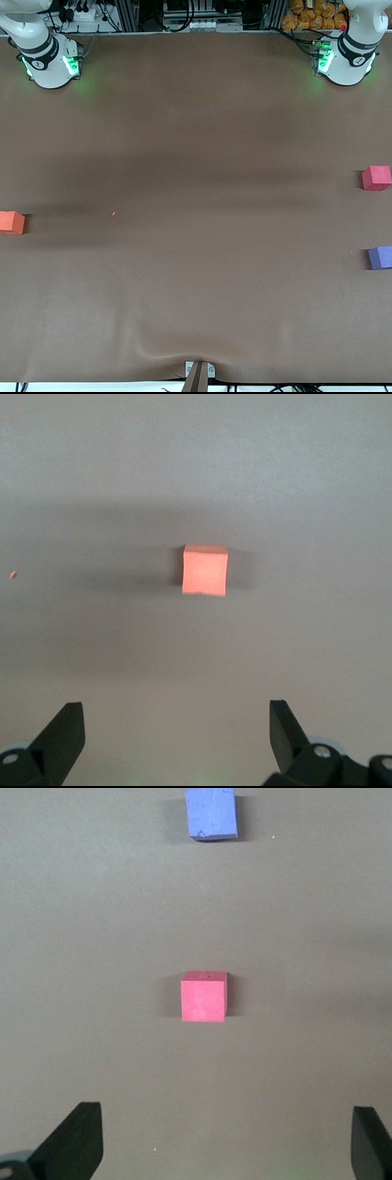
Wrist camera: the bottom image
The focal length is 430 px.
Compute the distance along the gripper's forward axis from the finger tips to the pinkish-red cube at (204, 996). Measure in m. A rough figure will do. 0.42
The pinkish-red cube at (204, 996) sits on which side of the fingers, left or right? left
